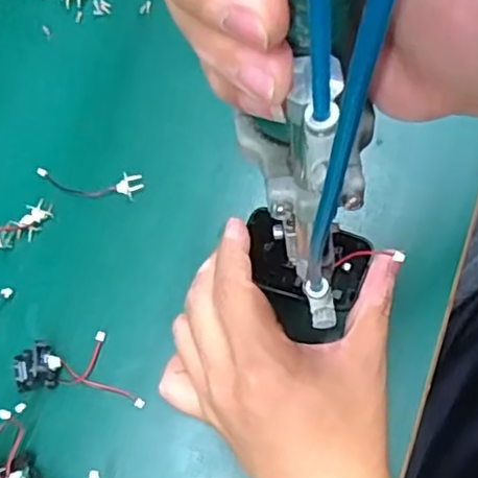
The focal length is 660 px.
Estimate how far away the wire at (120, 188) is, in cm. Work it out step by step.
Opposite edges: (36, 174), (143, 181)
Actual size ≈ 6.4 cm
Size in pixels = sqrt((143 - 36)^2 + (181 - 174)^2) = 107 px
Distance = focal length * actual size / size in pixels = 660 * 6.4 / 107 = 39.5 cm
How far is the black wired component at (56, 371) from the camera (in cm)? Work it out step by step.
Opposite edges: (15, 383), (145, 401)
Actual size ≈ 7.3 cm
Size in pixels = sqrt((145 - 15)^2 + (401 - 383)^2) = 131 px
Distance = focal length * actual size / size in pixels = 660 * 7.3 / 131 = 36.8 cm
